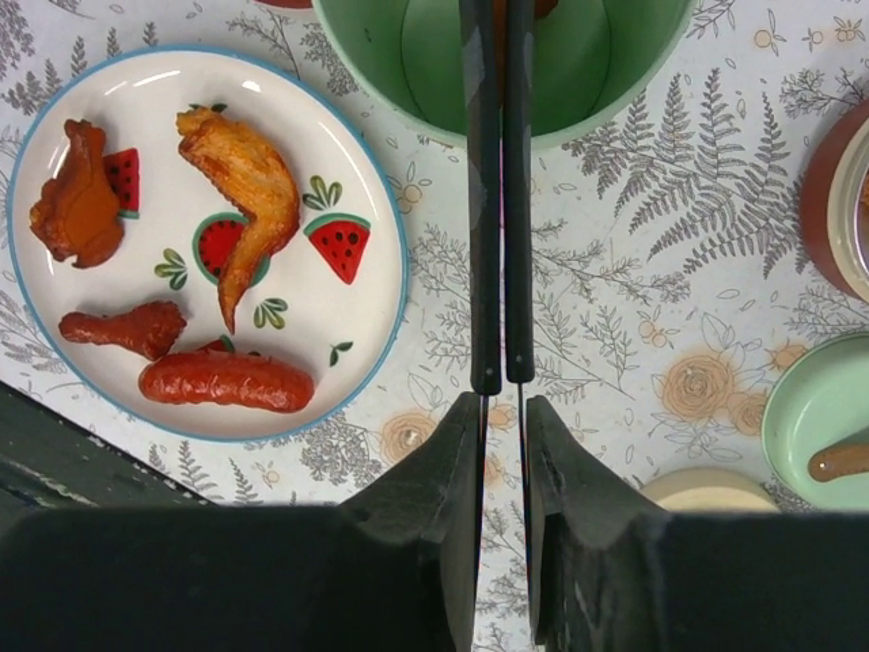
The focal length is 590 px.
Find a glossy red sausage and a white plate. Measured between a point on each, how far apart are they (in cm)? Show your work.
Glossy red sausage: at (196, 376), depth: about 30.6 cm
White plate: at (128, 95), depth: about 28.7 cm
Gap across the image: about 14.2 cm
Depth gap = 30.6 - 28.7 = 1.9 cm
Total distance = sqrt(gap across the image^2 + depth gap^2) = sqrt(14.2^2 + 1.9^2) = 14.3 cm
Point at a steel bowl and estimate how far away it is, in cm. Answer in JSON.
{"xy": [868, 143], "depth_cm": 25.8}
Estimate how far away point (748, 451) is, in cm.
35.7
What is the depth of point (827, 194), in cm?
27.8
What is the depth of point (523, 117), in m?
0.118
